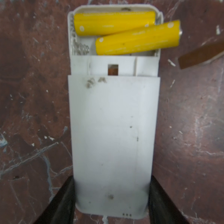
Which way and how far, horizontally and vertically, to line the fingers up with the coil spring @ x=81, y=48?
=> Left: 0.018 metres; up: 0.085 metres
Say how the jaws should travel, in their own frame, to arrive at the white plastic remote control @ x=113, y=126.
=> Right: 0.001 metres; up: 0.047 metres; forward: 0.002 metres
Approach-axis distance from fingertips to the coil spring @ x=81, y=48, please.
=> 0.021 metres
